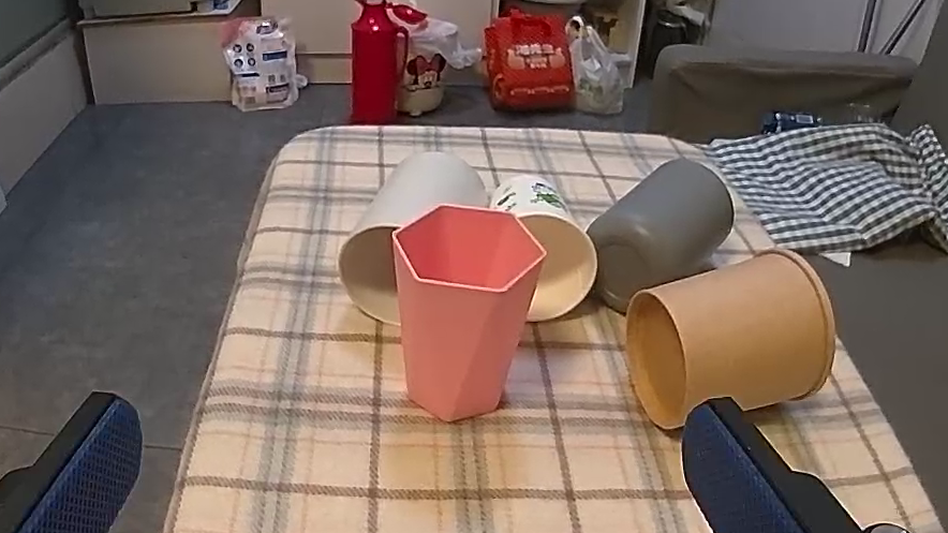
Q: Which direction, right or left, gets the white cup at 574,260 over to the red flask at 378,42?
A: Left.
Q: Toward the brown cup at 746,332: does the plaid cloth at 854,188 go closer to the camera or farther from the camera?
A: Closer.
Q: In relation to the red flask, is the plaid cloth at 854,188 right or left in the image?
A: Right.
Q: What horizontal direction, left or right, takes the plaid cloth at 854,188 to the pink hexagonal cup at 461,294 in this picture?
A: Left.
